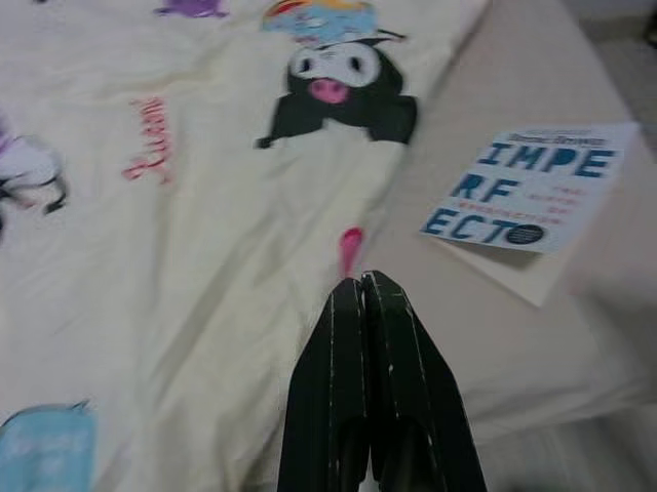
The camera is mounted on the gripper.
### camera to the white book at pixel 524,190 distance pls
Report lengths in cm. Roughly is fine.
44 cm

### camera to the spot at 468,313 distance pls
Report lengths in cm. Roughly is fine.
42 cm

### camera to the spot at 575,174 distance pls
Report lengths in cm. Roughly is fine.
43 cm

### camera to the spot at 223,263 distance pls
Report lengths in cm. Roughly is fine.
37 cm

